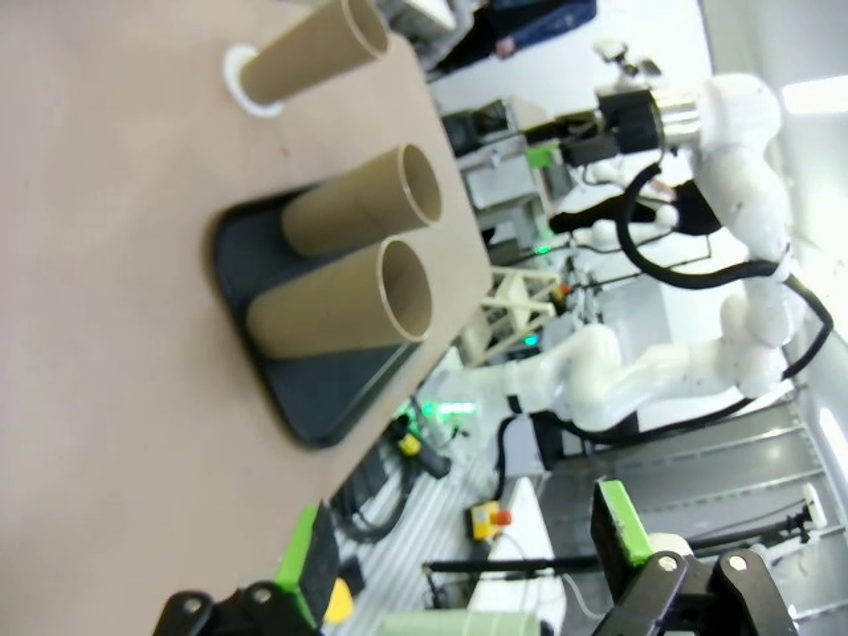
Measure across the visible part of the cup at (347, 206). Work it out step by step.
Actual span ≈ 16.8 cm
Edges: (283, 227), (435, 179)
Apparent span = √((435 - 283)² + (227 - 179)²) = 159 px
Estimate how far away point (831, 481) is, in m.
2.64
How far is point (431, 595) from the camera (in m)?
0.79
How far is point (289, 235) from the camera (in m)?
0.49
